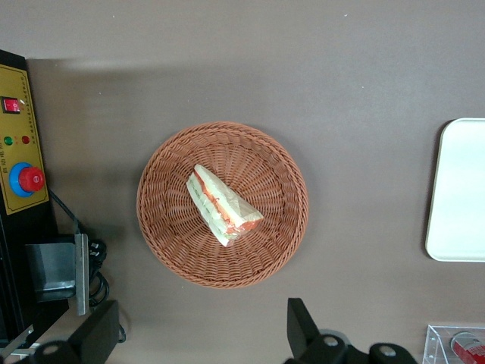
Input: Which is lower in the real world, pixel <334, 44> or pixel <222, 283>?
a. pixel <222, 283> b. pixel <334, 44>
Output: b
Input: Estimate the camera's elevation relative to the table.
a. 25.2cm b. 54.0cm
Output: b
